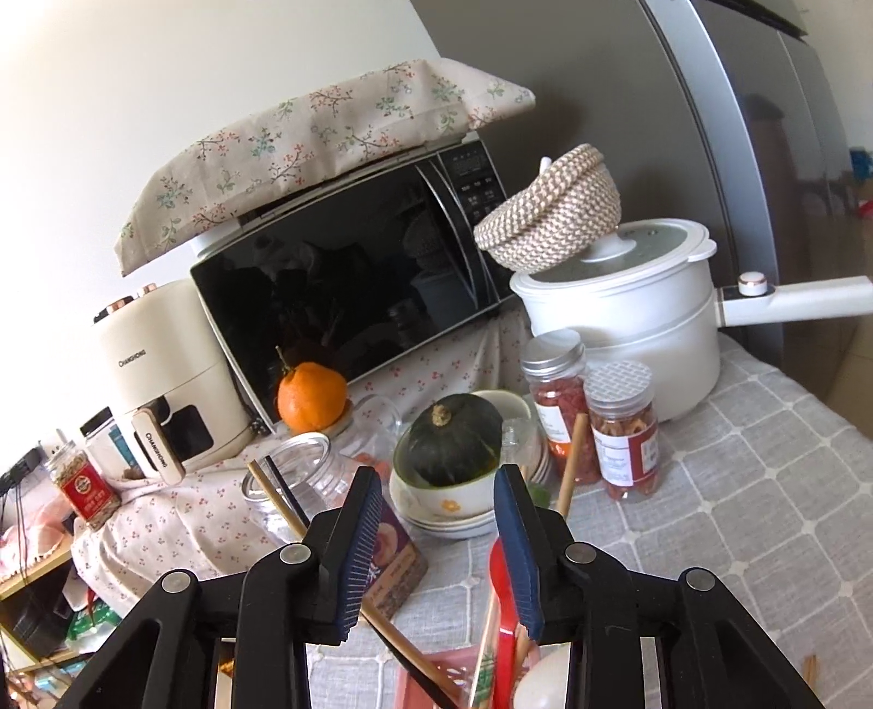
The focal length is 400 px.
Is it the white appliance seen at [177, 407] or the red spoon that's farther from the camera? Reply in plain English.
My answer is the white appliance.
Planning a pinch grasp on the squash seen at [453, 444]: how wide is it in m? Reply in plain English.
It's about 0.098 m across.
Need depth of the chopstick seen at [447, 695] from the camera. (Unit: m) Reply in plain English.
Close to 0.163 m.
